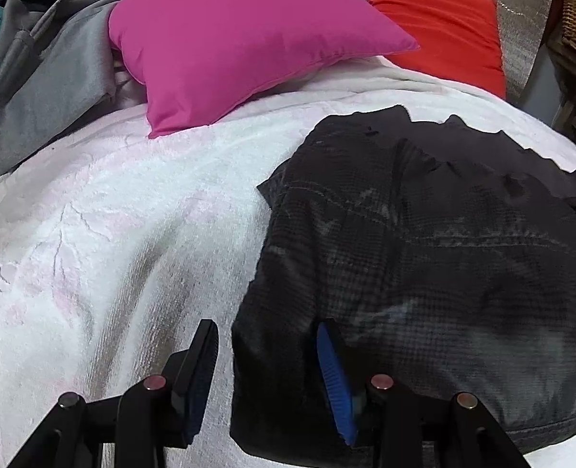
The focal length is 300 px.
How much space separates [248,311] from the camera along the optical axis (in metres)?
0.125

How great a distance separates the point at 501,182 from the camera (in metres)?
0.178

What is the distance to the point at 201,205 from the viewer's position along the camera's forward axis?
23.5 centimetres

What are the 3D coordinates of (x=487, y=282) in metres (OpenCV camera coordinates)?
(0.103, 0.023, 0.125)

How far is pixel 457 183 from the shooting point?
0.187 m

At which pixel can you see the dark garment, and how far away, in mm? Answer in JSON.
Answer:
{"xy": [456, 268], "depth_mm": 136}

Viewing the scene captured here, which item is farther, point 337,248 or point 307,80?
point 307,80

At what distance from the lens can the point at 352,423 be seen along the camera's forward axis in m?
0.064

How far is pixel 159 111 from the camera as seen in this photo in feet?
1.005

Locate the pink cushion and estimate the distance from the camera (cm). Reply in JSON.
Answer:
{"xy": [245, 33], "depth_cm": 28.6}

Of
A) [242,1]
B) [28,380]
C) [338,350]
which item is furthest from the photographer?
[242,1]

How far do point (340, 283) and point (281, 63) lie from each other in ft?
0.964

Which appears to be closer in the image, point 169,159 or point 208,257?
point 208,257

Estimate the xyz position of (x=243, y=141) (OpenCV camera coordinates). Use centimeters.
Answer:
(-4.5, -9.8, 29.7)

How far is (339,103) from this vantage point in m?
0.368

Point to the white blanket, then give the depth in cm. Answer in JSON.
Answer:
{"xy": [83, 258], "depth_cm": 19.8}

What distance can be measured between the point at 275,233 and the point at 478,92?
24.43 inches

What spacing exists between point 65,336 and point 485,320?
25.2 cm

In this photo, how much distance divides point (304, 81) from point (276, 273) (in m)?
0.372

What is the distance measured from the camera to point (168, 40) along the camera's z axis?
0.939 ft
